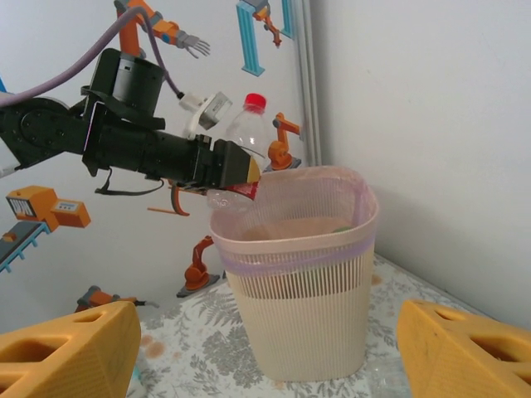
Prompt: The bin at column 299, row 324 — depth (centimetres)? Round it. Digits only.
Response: 48

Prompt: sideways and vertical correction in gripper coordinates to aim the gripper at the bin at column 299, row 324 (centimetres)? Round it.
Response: 5 to the right / 30 down

